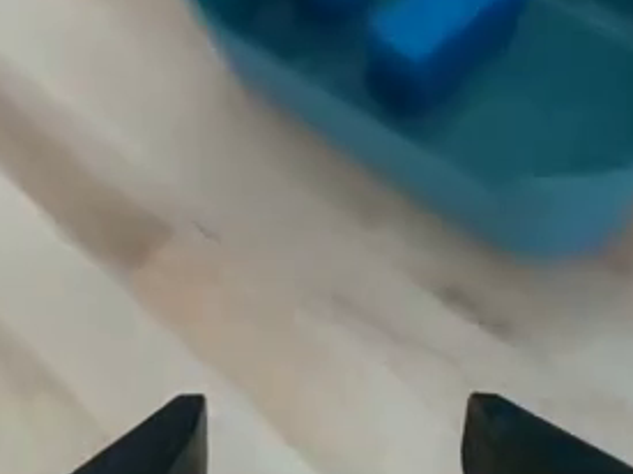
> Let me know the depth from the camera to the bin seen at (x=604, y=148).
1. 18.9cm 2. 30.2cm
2.
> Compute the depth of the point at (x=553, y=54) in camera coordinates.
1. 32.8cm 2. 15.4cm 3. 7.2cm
1.
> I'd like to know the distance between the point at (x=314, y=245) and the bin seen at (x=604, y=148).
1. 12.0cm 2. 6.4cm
1.
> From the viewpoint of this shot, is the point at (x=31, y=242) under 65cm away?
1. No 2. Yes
2.
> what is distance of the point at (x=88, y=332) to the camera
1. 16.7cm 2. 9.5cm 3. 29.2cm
3.
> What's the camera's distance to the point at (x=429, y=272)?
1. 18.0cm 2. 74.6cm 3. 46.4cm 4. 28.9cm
4.
